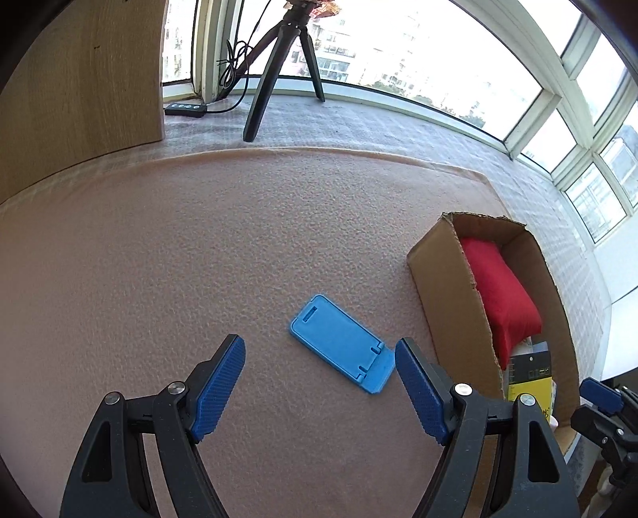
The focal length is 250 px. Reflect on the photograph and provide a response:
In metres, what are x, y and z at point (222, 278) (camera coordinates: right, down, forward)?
(-0.071, 0.005, 0.169)

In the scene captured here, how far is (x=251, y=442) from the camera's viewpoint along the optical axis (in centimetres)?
12.2

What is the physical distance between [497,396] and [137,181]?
0.354 meters

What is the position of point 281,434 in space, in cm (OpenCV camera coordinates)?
(-2.5, 10.3, 12.9)

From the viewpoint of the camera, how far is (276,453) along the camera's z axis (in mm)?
122

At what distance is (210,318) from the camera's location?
153 mm

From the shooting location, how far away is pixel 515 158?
2.041ft

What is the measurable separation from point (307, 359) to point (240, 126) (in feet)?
0.941

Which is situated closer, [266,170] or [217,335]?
[217,335]

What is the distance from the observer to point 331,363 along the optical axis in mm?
156

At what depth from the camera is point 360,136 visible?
1.044 feet

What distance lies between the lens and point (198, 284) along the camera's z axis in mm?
162

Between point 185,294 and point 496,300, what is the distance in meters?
0.230

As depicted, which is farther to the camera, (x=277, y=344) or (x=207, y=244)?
(x=207, y=244)

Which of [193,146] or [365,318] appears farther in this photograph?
[193,146]

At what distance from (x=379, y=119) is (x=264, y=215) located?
12.72 inches

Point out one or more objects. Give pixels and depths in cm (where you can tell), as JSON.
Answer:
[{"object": "pink mat", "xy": [199, 259], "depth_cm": 17.0}, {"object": "blue phone stand", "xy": [342, 344], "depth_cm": 16.3}, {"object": "black tripod", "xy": [278, 67], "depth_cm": 21.0}, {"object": "wooden panel", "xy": [80, 87]}]

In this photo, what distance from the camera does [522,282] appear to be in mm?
226
